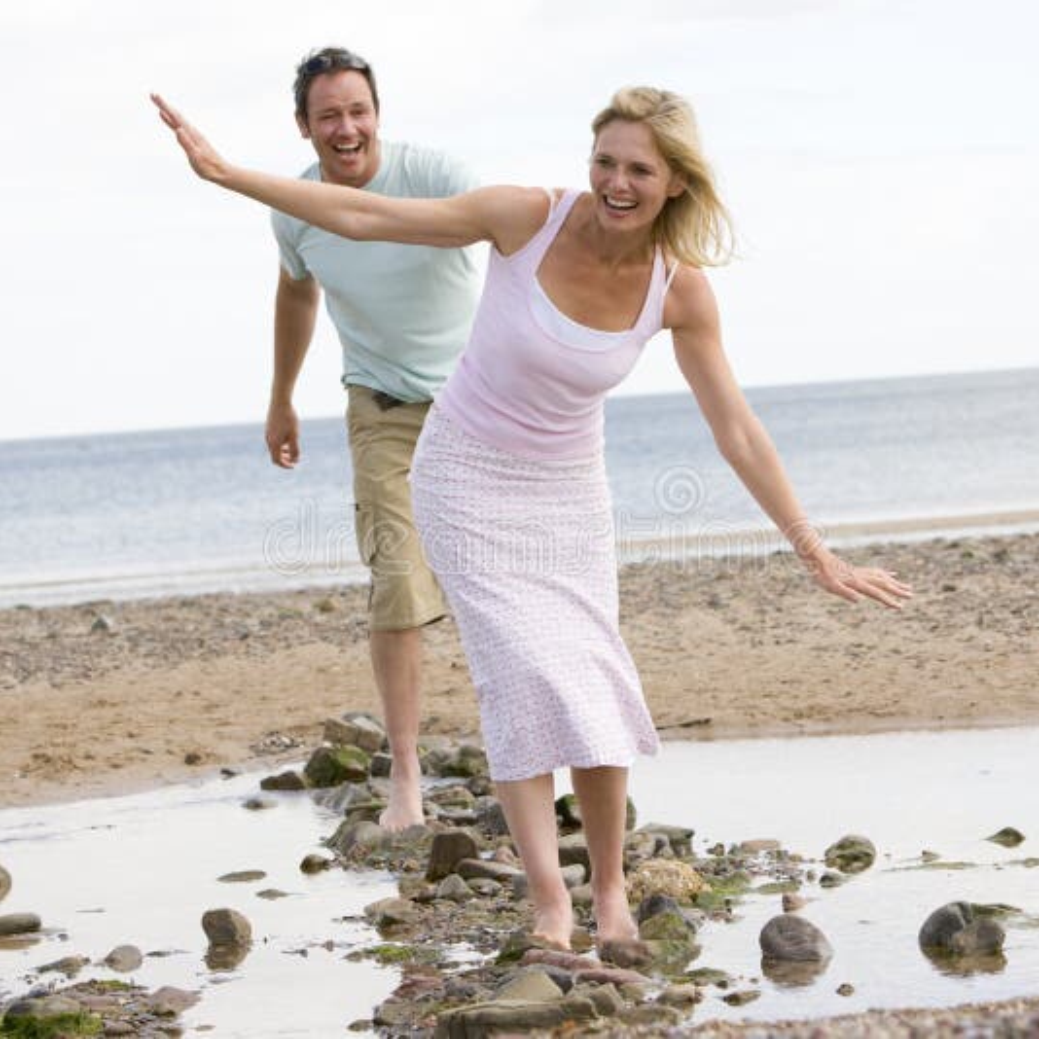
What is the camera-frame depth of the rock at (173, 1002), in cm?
461.3
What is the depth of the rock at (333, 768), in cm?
768.4
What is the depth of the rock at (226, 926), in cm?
520.3
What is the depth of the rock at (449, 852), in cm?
582.4
